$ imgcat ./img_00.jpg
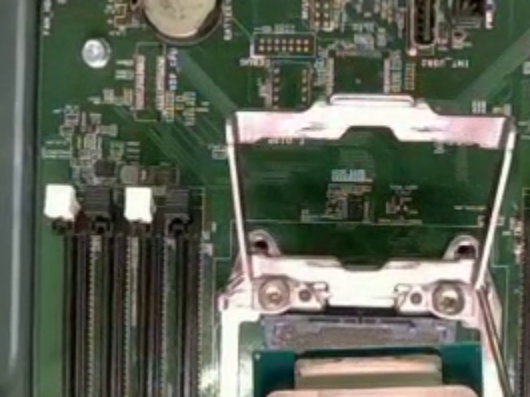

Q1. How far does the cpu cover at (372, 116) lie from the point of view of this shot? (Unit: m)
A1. 0.162 m

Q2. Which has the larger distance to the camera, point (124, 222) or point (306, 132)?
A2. Point (124, 222)

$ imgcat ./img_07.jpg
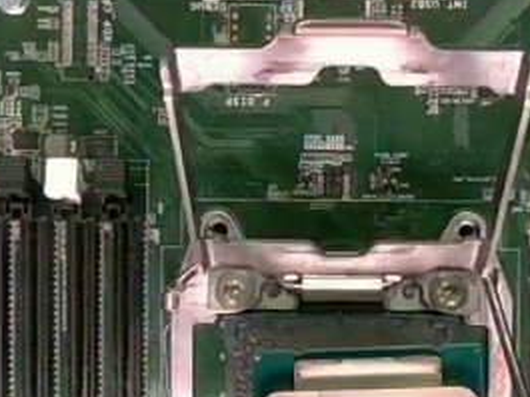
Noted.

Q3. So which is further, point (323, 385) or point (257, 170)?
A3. Point (257, 170)

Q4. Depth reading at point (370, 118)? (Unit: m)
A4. 0.175 m

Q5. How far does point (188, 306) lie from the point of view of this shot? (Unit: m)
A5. 0.179 m

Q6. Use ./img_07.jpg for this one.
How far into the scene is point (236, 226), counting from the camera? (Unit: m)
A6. 0.178 m

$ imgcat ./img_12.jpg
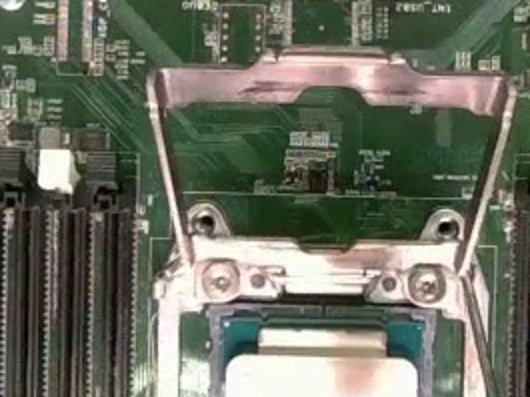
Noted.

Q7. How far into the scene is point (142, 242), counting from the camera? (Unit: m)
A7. 0.186 m

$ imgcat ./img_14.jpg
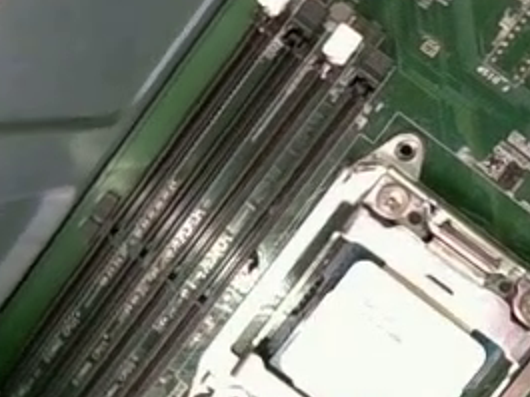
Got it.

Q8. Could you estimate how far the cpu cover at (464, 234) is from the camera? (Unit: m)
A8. 0.203 m

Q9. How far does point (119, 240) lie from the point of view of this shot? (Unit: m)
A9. 0.222 m

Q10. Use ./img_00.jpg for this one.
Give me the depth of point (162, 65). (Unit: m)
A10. 0.218 m

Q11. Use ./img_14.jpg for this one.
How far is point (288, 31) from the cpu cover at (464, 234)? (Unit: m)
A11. 0.069 m

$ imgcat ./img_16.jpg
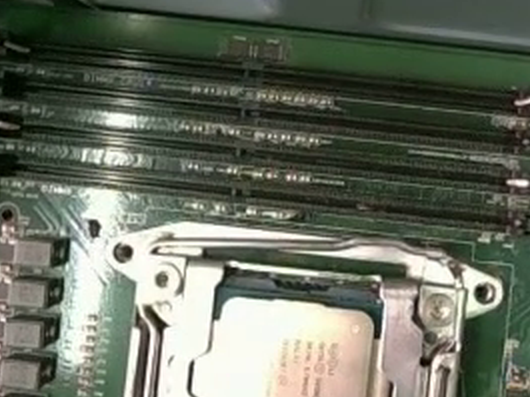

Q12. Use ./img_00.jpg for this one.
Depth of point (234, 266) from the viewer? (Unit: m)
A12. 0.218 m

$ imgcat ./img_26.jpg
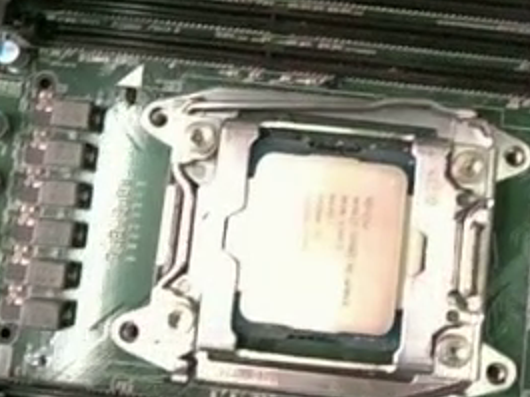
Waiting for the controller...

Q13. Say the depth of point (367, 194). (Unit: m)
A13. 0.197 m

